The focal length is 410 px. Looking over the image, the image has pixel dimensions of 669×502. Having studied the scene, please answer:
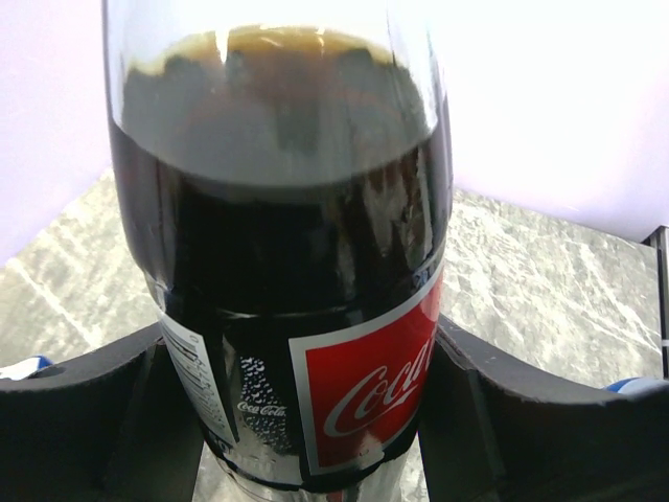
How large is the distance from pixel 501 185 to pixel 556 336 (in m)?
0.222

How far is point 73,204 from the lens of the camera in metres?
0.522

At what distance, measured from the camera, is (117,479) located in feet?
0.247

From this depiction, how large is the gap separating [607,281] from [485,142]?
221mm

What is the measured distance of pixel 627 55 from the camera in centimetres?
39.6

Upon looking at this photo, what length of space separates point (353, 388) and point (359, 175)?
3.6 centimetres

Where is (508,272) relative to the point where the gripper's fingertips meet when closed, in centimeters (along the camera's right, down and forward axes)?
(21.1, 0.4, 32.8)

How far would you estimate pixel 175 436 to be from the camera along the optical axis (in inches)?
3.95

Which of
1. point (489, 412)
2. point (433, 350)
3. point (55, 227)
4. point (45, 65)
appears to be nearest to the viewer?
point (489, 412)

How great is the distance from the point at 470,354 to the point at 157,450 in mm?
73

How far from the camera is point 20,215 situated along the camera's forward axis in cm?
46.8

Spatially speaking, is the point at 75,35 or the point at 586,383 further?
the point at 75,35

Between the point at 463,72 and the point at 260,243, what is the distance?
0.488 meters

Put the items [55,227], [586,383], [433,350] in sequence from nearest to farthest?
1. [433,350]
2. [586,383]
3. [55,227]

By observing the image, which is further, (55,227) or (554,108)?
(55,227)

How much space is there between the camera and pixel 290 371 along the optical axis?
6.4cm

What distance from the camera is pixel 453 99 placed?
495mm

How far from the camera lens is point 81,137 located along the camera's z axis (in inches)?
20.00

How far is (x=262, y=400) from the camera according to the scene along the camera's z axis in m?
0.069

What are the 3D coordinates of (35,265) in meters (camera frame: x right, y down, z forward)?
(-0.345, 0.013, 0.468)

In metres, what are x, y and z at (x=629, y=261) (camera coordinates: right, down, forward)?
(0.359, 0.010, 0.490)

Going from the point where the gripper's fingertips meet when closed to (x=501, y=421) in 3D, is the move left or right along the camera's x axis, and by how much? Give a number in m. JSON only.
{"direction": "right", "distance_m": 0.032}

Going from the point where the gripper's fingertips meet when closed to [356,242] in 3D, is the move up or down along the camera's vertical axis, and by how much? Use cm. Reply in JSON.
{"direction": "up", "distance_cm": 1.9}

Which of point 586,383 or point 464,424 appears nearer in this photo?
point 464,424

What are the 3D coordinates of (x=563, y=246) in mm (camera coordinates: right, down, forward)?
(285, -9, 502)

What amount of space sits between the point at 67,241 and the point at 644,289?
68.3 cm

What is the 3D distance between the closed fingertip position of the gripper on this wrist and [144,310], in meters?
0.351
